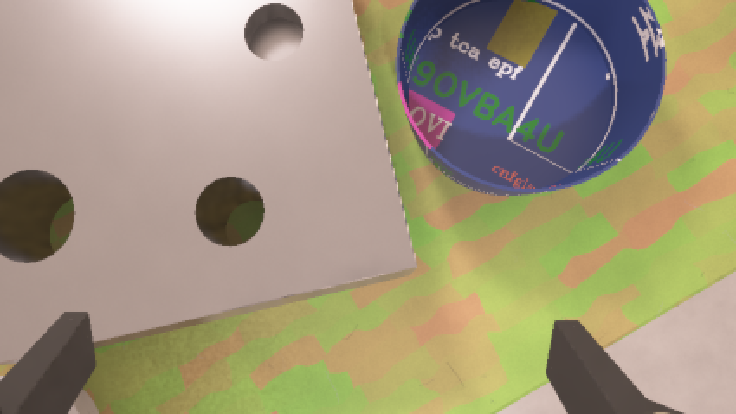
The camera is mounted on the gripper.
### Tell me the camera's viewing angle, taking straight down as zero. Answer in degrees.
10°

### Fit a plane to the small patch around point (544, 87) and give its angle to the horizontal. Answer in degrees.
0°

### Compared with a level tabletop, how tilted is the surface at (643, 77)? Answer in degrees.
81°

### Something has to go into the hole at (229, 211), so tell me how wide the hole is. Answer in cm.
3 cm

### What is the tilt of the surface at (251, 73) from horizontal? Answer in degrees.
0°

